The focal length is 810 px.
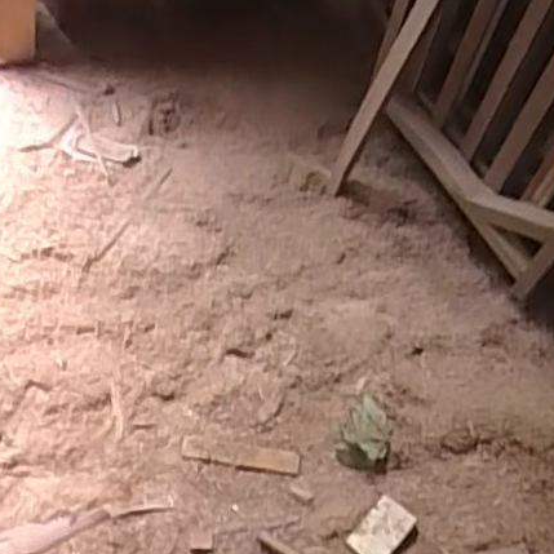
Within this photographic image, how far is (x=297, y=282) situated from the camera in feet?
4.654

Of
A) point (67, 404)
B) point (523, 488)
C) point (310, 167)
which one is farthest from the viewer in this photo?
point (310, 167)

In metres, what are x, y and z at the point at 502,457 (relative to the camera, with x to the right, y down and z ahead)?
(0.328, 0.263, 1.184)

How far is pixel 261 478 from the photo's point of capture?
123.9cm

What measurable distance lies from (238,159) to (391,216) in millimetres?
303

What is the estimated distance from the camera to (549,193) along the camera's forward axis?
1.208 meters

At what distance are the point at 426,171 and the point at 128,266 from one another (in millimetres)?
547

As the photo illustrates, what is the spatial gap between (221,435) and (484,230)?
21.57 inches

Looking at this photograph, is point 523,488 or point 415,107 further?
point 415,107

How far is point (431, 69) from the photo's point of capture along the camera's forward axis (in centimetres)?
133.2

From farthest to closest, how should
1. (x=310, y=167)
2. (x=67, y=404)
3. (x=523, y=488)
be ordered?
(x=310, y=167)
(x=67, y=404)
(x=523, y=488)

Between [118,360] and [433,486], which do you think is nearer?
[433,486]

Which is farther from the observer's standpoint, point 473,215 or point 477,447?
point 473,215

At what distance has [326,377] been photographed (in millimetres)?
1322

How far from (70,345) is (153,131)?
1.435 ft

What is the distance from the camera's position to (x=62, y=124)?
151.8cm

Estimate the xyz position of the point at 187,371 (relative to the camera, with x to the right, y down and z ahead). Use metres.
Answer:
(-0.148, 0.156, 1.337)

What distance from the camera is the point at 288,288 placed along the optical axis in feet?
4.609

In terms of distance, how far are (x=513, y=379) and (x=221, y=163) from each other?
0.638 meters

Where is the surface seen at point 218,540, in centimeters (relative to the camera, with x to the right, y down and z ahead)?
(-8.6, 38.8, 118.8)

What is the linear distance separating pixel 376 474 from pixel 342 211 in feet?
1.575

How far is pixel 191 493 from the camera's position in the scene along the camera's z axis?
1236 millimetres

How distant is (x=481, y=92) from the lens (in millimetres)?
1238
